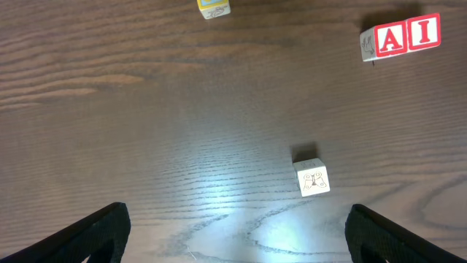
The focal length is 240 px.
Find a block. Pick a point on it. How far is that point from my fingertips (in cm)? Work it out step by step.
Where the fingertips would meet: pixel (233, 215), depth: about 9.5 cm
Block: pixel (310, 168), depth: about 24.7 cm
Forward = object depth - fingertip depth = 24.7 - 9.5 = 15.2 cm
Right of the fingertips: about 7.9 cm
Down from the fingertips: about 0.4 cm
Distance = sqrt(forward^2 + right^2 + down^2) = sqrt(15.2^2 + 7.9^2 + 0.4^2) = 17.1 cm
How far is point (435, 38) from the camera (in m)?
0.220
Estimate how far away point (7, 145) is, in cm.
30.0
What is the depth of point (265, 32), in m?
0.258
